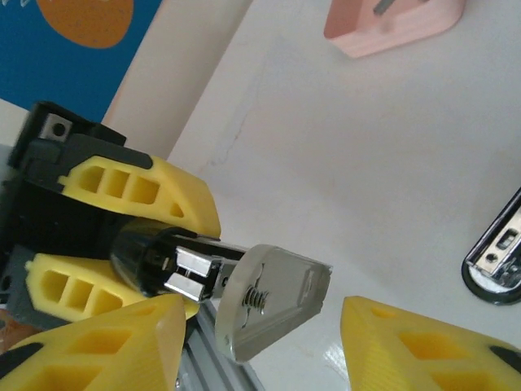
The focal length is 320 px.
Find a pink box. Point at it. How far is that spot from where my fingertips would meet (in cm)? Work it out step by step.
Where the fingertips would meet: at (263, 309), depth ≈ 9.4 cm
Pink box: at (361, 32), depth ≈ 30.9 cm
Ahead = object depth − fingertip depth = 30.9 − 9.4 = 21.5 cm
Right of the fingertips ≈ 9.8 cm
Down from the fingertips ≈ -19.2 cm
Distance = √(ahead² + right² + down²) = √(21.5² + 9.8² + (-19.2)²) = 30.4 cm
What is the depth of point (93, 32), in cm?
56.7
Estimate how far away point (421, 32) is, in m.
0.293
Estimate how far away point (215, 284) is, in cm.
11.3
